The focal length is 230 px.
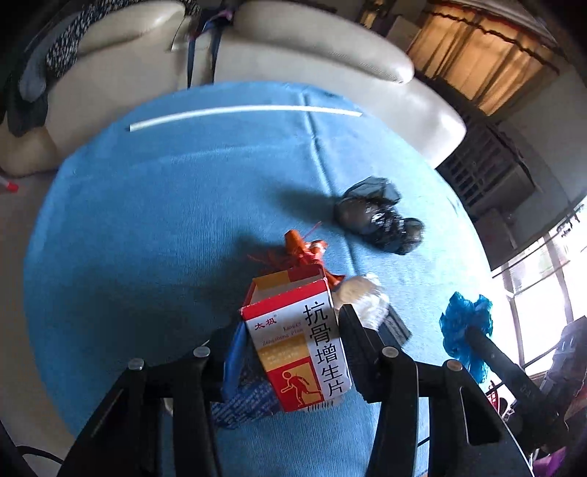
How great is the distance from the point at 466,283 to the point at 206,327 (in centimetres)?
43.4

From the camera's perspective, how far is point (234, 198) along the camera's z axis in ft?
0.845

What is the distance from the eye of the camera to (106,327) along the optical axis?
0.145 meters

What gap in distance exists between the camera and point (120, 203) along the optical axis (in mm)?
205

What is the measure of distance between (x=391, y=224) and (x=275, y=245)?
0.467 ft

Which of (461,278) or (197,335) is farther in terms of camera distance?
(461,278)

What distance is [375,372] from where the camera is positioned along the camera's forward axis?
67 mm

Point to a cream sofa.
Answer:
(294, 55)

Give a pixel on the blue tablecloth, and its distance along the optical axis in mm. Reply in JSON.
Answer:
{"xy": [165, 220], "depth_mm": 216}

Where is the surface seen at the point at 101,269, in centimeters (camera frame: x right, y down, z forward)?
(-19.5, 1.8, 16.6)

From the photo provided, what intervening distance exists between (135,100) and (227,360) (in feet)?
2.512

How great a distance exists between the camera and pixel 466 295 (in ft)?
1.030

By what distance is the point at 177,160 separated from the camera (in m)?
0.259

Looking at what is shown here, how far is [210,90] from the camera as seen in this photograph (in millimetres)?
380

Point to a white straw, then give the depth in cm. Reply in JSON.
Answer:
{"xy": [242, 109], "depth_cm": 36.4}

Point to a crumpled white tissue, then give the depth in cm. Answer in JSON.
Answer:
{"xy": [363, 294], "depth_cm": 14.3}

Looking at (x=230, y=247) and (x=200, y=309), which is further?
(x=230, y=247)

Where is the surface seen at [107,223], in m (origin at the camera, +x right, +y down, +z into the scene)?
(-0.210, -0.032, 0.189)

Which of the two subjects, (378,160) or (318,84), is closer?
(378,160)

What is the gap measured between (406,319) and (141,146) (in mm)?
443

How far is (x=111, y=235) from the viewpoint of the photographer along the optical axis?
0.185 meters
